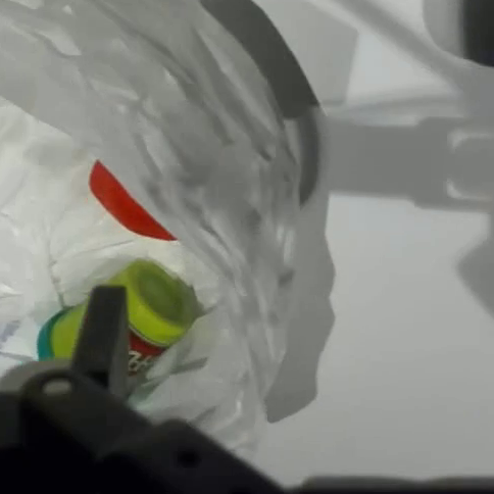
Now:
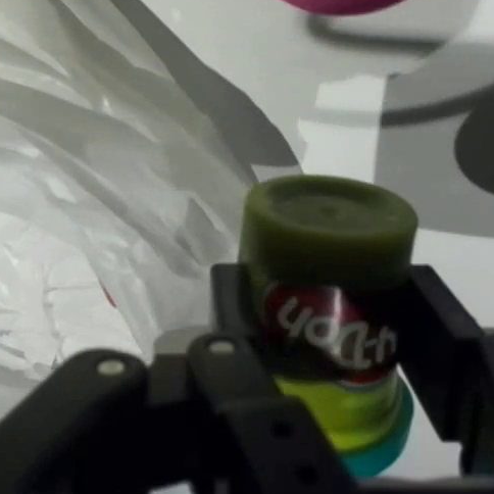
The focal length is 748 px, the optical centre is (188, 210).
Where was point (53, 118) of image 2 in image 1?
out of view
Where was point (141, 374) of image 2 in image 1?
on the gripper
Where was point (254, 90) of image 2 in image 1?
out of view
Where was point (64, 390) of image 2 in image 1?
on the gripper
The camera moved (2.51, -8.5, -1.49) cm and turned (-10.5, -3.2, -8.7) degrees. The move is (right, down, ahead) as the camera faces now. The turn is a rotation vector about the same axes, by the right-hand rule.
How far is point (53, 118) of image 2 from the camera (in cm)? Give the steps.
Same point in image 1: out of view, so can't triangulate
Depth ≈ 20.9 cm
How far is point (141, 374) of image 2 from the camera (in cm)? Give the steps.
Same point in image 1: it moves with the camera, so can't triangulate
Depth ≈ 12.0 cm
